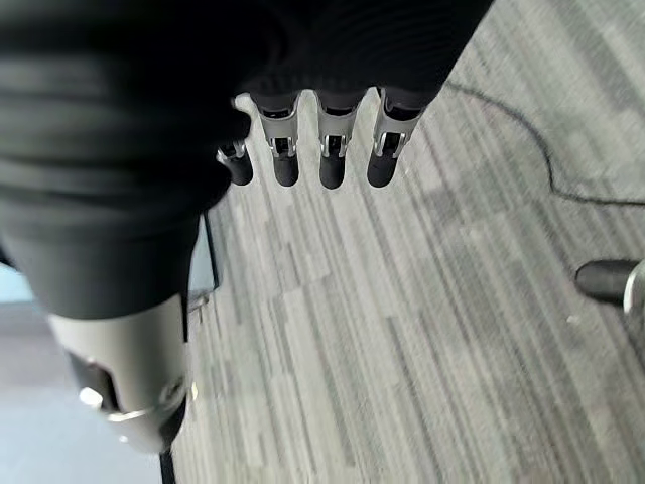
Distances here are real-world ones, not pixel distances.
Measured point to point, pixel x=170, y=460 and pixel x=256, y=300 are 86.1 centimeters apart.
Seen from the camera, pixel x=228, y=453 lies at a depth of 106.8 centimeters.
Pixel x=430, y=239 sits 64.6 centimeters from the camera.
Pixel x=470, y=393 is at a depth of 58.9 centimeters.
The camera is separated from pixel x=575, y=288 by 49.7 centimeters.
